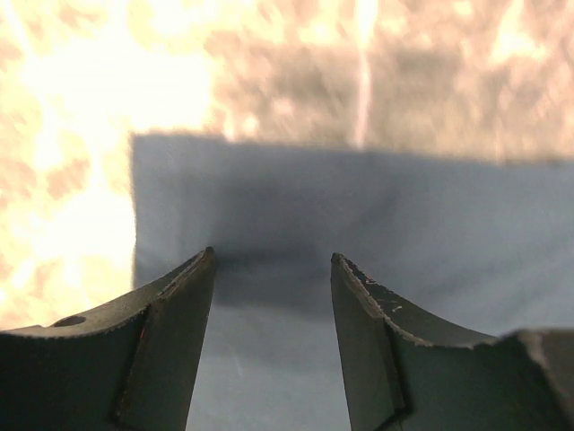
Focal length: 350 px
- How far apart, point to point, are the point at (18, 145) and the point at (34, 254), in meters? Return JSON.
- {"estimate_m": 0.045}
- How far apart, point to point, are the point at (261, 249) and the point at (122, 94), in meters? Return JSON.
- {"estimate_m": 0.082}
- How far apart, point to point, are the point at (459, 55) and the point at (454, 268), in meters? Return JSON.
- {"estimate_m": 0.096}
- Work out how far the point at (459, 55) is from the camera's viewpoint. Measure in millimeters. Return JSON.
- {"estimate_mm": 140}
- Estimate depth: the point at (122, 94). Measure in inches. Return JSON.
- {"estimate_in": 5.1}
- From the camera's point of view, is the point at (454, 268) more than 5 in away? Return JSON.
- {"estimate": true}
